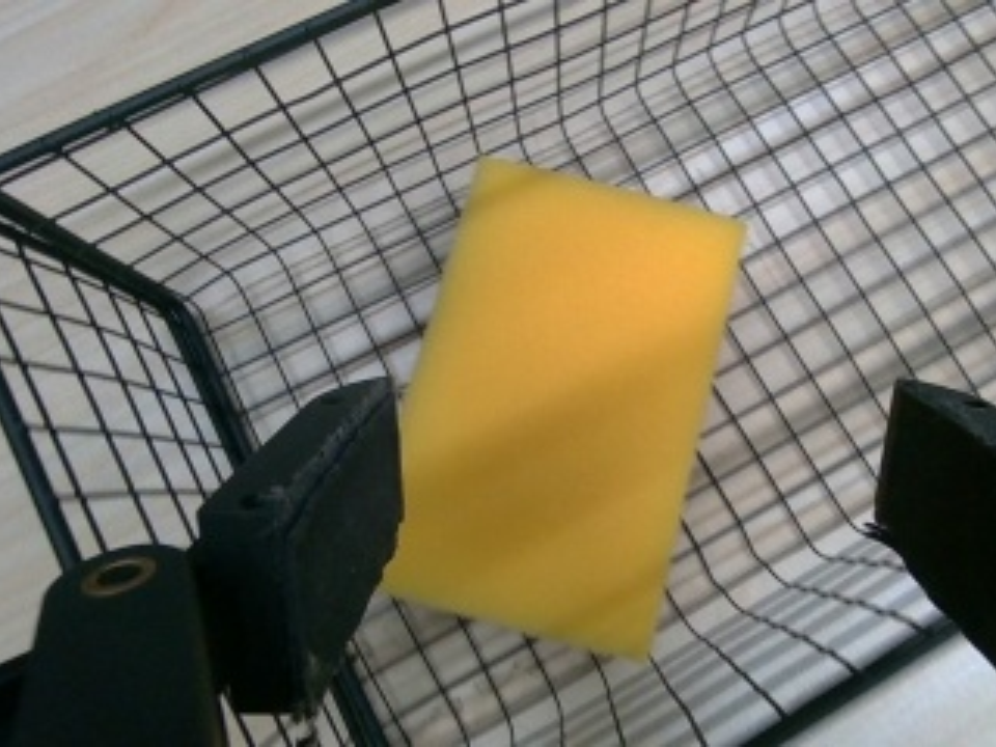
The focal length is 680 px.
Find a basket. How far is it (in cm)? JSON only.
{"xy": [969, 157], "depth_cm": 20.6}
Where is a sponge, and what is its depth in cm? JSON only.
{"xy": [552, 415], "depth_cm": 15.7}
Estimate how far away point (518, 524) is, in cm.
15.3
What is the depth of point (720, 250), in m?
0.166
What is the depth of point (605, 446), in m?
0.157
